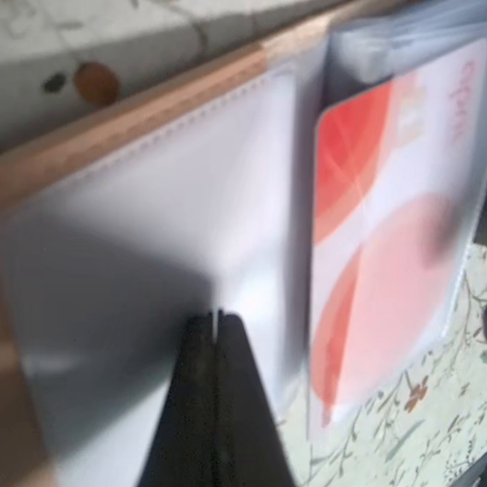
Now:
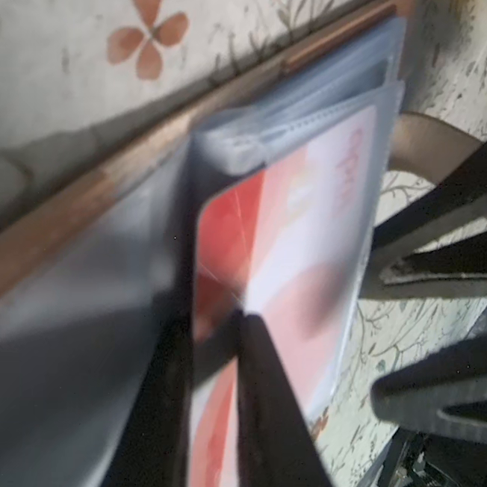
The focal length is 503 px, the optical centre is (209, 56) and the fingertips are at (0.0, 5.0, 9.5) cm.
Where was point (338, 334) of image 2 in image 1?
[452, 274]
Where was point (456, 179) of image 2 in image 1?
out of view
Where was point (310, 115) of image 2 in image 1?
[437, 31]
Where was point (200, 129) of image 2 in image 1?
[337, 31]
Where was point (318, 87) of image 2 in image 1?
[444, 11]
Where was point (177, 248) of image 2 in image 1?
[309, 140]
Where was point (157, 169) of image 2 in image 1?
[300, 56]
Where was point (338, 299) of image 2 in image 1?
[453, 236]
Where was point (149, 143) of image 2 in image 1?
[294, 32]
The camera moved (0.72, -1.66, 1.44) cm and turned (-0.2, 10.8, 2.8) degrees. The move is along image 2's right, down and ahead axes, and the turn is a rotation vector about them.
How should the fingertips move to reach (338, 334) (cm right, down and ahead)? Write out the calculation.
In image 1: (452, 274)
Lens distortion: small
Corrected for the turn = (452, 274) rotated by (0.2, -10.8, -2.8) degrees = (353, 248)
Shift in y = 248 - 334 = -86 px
Pixels from centre = 248 - 56 = 192 px
Depth = (focal length × move down - pixels from centre × move ahead) / shift = (503 × (-1.66) - 192 × 1.44) / (-86) = (-834.98 - 276.48) / (-86) = -1111.46 / (-86) = 12.9 cm
Right of the camera ≈ 3.3 cm
Down from the camera ≈ 6.7 cm
From the fingertips = (right, down, depth) - fingertips = (3.3, 6.7, 12.9) - (0.0, 5.0, 9.5) = (3.3, 1.7, 3.4) cm
Between the fingers? no
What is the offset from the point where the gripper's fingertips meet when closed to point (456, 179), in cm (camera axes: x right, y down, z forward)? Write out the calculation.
In image 1: out of view, so can't triangulate
Estimated depth ≈ 13.1 cm
Right of the camera ≈ 6.4 cm
Down from the camera ≈ 3.0 cm
From the fingertips = (right, down, depth) - fingertips = (6.4, 3.0, 13.1) - (0.0, 5.0, 9.5) = (6.4, -2.0, 3.6) cm
Between the fingers? no
